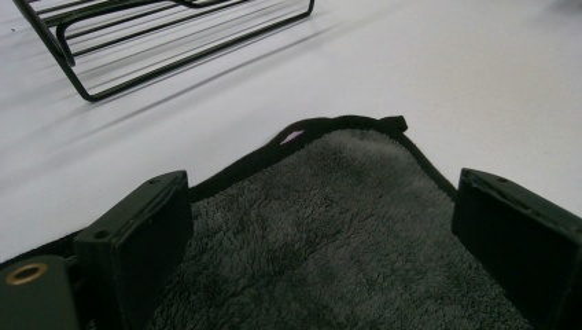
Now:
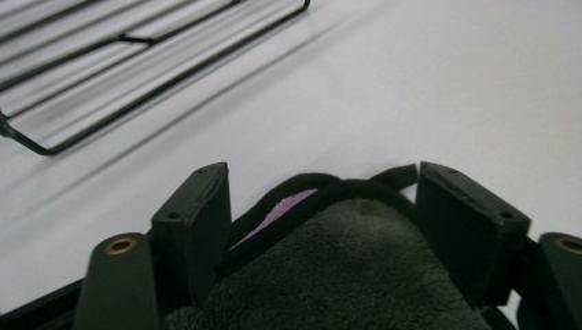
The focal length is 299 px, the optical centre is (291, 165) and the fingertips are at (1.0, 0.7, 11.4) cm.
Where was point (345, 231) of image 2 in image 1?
[347, 146]
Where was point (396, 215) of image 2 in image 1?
[388, 140]
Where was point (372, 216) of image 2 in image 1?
[369, 141]
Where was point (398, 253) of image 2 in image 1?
[392, 164]
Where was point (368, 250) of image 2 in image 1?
[367, 161]
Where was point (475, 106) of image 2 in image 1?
[450, 87]
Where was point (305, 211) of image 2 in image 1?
[313, 133]
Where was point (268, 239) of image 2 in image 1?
[283, 153]
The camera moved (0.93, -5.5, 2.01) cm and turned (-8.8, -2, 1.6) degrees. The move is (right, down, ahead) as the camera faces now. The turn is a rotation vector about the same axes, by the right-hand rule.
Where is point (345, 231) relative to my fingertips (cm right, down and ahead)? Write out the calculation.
Match in image 1: (347, 146)
Lens distortion: small
Corrected for the turn = (347, 146) rotated by (8.8, 2, -1.6) degrees = (358, 97)
Parallax in y = 97 - 231 = -134 px
Pixels from centre = 97 - 165 = -68 px
Depth = (focal length * move down - pixels from centre * move ahead) / parallax = (299 * (-5.5) - (-68) * 2.01) / (-134) = (-1644.5 - (-136.68)) / (-134) = -1507.82 / (-134) = 11.3 cm
Right of the camera = (x - centre x) * depth / focal length = (345 - 291) * 11.3 / 299 = 2.0 cm
Down from the camera = (y - centre y) * depth / focal length = (231 - 165) * 11.3 / 299 = 2.5 cm
Offset = (right, down, depth) - fingertips = (2.0, 2.5, 11.3) - (1.0, 0.7, 11.4) = (1.0, 1.8, -0.1) cm
Between the fingers? maybe
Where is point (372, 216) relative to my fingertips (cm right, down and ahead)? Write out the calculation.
Match in image 1: (369, 141)
Lens distortion: small
Corrected for the turn = (369, 141) rotated by (8.8, 2, -1.6) degrees = (381, 91)
Parallax in y = 91 - 216 = -125 px
Pixels from centre = 91 - 165 = -74 px
Depth = (focal length * move down - pixels from centre * move ahead) / parallax = (299 * (-5.5) - (-74) * 2.01) / (-125) = (-1644.5 - (-148.74)) / (-125) = -1495.76 / (-125) = 12.0 cm
Right of the camera = (x - centre x) * depth / focal length = (372 - 291) * 12.0 / 299 = 3.3 cm
Down from the camera = (y - centre y) * depth / focal length = (216 - 165) * 12.0 / 299 = 2.0 cm
Offset = (right, down, depth) - fingertips = (3.3, 2.0, 12.0) - (1.0, 0.7, 11.4) = (2.3, 1.3, 0.6) cm
Between the fingers? maybe
